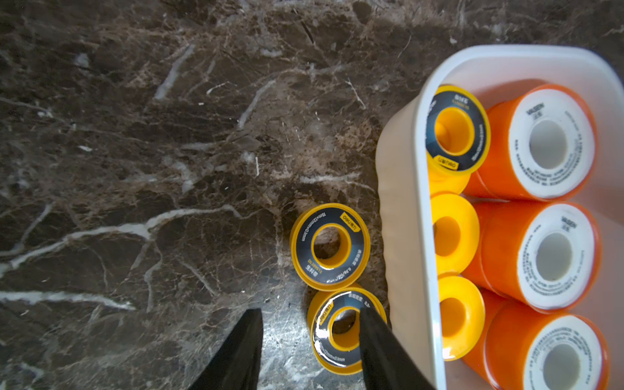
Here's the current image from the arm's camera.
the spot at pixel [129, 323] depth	139 millimeters
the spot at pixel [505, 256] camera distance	149 millimeters
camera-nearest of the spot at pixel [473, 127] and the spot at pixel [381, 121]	the spot at pixel [473, 127]
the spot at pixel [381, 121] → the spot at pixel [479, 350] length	182 millimeters
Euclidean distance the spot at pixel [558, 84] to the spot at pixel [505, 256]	119 millimeters
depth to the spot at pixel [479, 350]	166 millimeters
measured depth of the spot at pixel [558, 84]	152 millimeters
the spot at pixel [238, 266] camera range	153 millimeters
